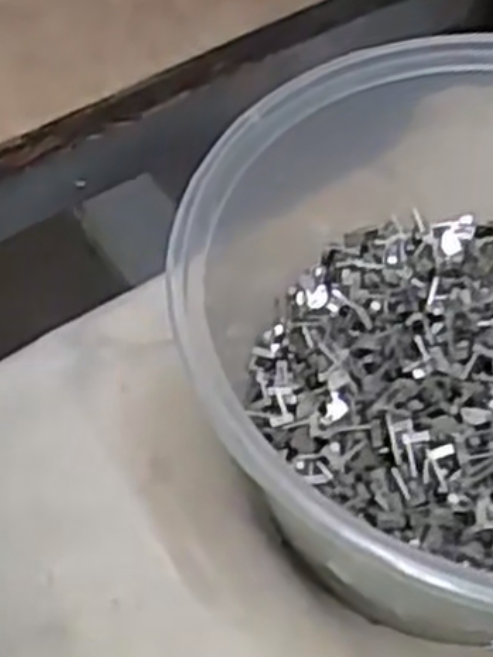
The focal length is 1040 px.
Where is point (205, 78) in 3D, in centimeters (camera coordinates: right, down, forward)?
(-1.3, -7.5, 32.0)

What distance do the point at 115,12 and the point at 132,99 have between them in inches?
1.38

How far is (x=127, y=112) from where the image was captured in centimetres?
31.1

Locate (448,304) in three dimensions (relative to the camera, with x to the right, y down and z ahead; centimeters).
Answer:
(4.7, -0.5, 25.3)

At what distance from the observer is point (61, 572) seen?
0.804 feet

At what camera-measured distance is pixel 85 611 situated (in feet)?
0.783

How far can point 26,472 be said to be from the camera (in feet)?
0.858

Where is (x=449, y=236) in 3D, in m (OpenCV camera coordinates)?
(0.051, -0.023, 0.270)

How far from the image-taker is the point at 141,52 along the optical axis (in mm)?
312

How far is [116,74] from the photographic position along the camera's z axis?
11.80 inches

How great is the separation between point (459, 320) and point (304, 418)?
4.3cm

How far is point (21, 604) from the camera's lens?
9.44 inches

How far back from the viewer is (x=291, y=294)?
0.891 ft

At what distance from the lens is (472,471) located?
23.4 centimetres
